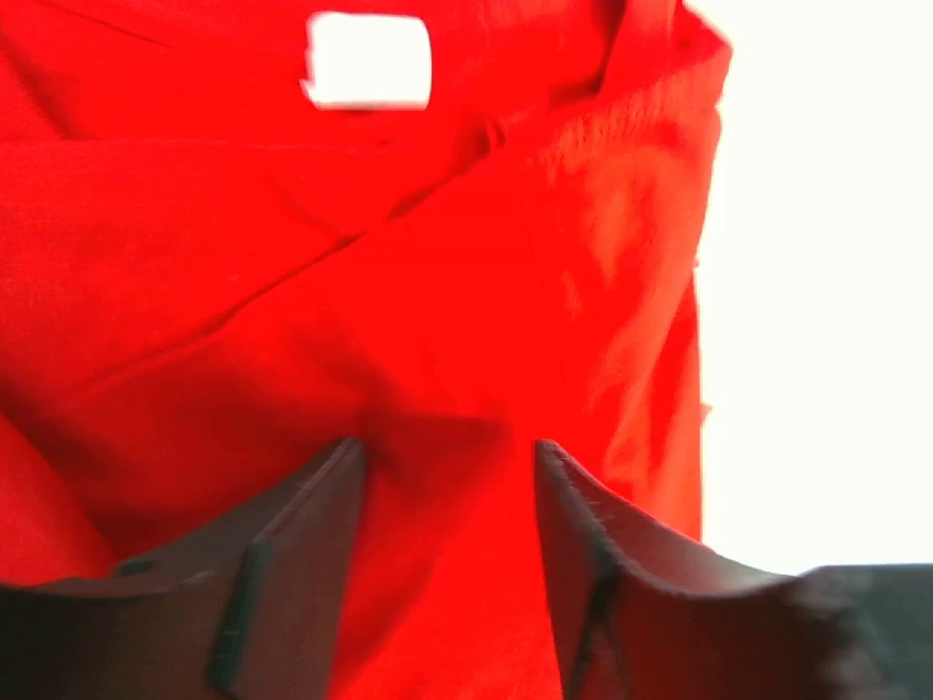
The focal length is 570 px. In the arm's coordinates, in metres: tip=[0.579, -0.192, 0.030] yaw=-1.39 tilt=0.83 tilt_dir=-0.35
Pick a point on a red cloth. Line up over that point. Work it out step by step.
Red cloth: pixel (251, 277)
Spot straight below the gripper: (436, 443)
Offset right in the image ≈ -0.045 m
Offset up in the image ≈ 0.044 m
Image right, in the arm's axes = (cos(yaw), sin(yaw)) = (cos(-1.39), sin(-1.39)) = (0.180, -0.984)
Image up, in the arm's axes = (-sin(yaw), cos(yaw)) = (0.984, 0.180)
Move = offset right * image right + offset up * image up = -0.045 * (0.180, -0.984) + 0.044 * (0.984, 0.180) = (0.035, 0.052) m
Target = tip + move = (0.579, -0.192) + (0.035, 0.052) = (0.614, -0.140) m
Distance to move = sqrt(0.035^2 + 0.052^2) = 0.063 m
Lined up already (within 0.02 m)? 0.063 >= 0.02, so no
